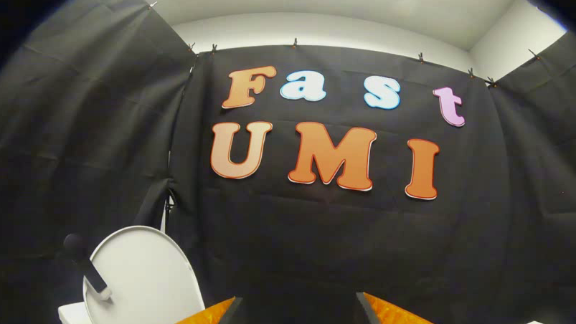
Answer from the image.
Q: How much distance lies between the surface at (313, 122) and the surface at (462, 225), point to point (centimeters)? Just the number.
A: 96.6
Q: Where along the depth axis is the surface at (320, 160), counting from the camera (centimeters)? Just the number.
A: 112.1
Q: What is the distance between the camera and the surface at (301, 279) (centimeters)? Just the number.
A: 100.3
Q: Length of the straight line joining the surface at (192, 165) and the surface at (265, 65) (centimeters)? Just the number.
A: 85.7
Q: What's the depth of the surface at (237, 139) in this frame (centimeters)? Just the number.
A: 127.4
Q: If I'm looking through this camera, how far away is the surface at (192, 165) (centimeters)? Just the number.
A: 133.1
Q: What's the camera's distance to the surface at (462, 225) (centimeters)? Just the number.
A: 89.1
